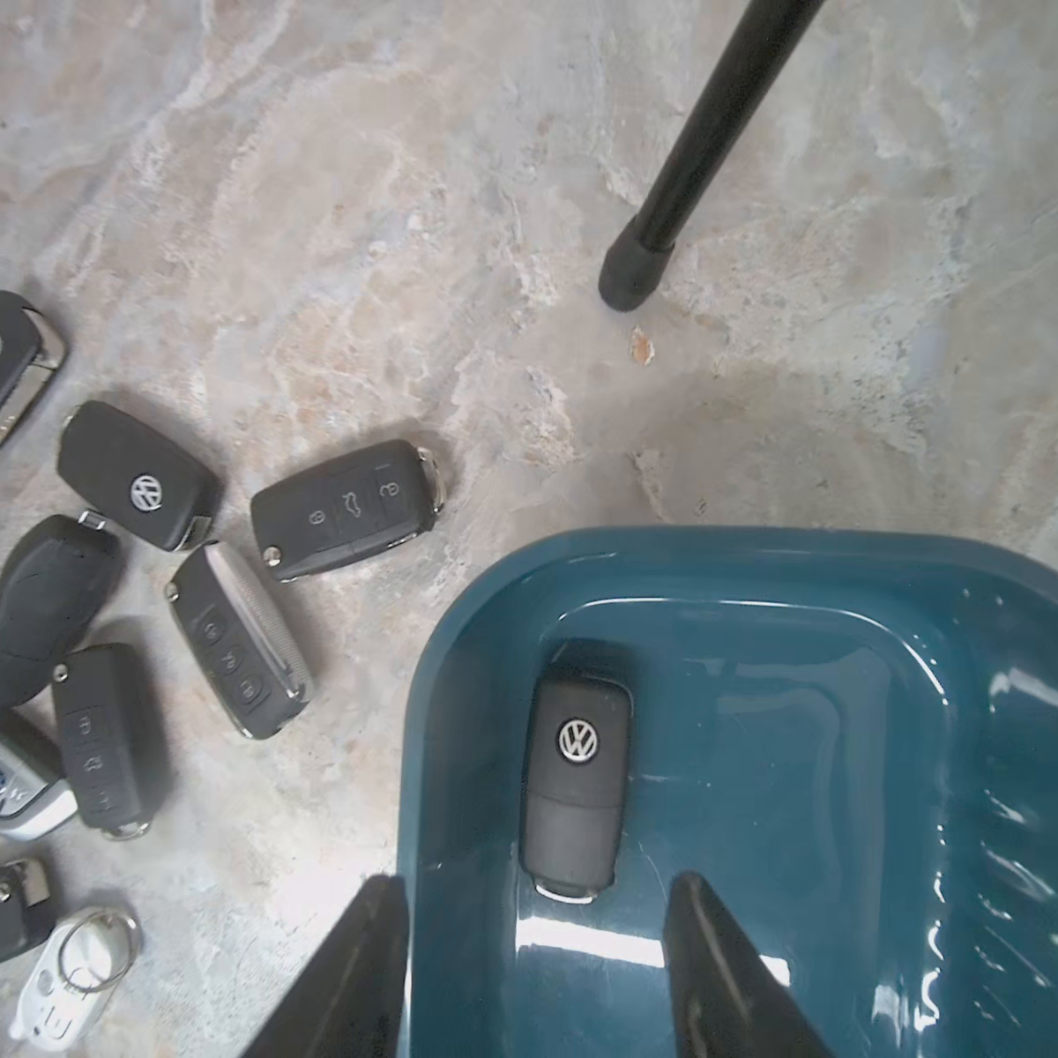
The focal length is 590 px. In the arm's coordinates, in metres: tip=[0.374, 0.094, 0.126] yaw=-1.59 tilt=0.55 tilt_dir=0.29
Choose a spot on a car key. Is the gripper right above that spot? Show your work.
Car key: pixel (577, 778)
Where the gripper would land: (588, 750)
Offset right in the image ~ -0.003 m
Offset up in the image ~ -0.009 m
Image right, in the arm's axes = (cos(yaw), sin(yaw)) = (cos(-1.59), sin(-1.59)) = (-0.019, -1.000)
Image up, in the arm's axes = (-sin(yaw), cos(yaw)) = (1.000, -0.019)
Move = offset right * image right + offset up * image up = -0.003 * (-0.019, -1.000) + (-0.009) * (1.000, -0.019) = (-0.009, 0.003) m
Goal = tip + move = (0.374, 0.094) + (-0.009, 0.003) = (0.365, 0.097) m
Length of the move = sqrt((-0.009)**2 + 0.003**2) = 0.009 m
Lined up (within 0.02 m)? 0.009 < 0.02, so yes
